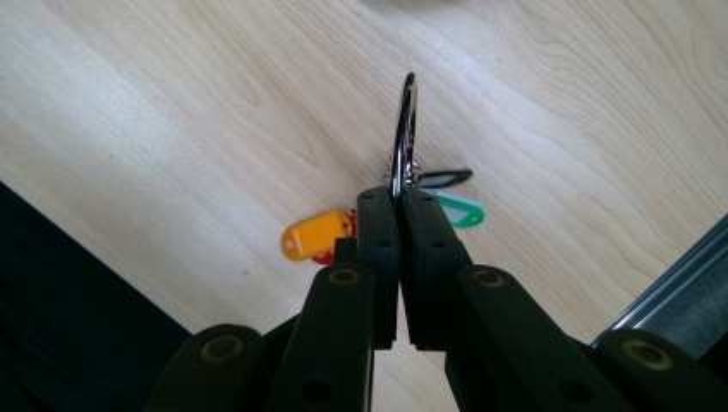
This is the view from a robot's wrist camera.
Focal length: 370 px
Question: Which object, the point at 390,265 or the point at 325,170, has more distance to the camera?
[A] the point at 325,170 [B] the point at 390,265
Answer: [A]

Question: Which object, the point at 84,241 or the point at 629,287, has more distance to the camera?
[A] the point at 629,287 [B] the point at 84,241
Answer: [A]

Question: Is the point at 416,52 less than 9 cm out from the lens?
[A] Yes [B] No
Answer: [B]

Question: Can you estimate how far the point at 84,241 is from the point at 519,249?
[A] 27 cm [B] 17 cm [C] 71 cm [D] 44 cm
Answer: [A]

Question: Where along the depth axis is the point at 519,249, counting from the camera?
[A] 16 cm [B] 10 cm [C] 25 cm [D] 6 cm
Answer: [C]

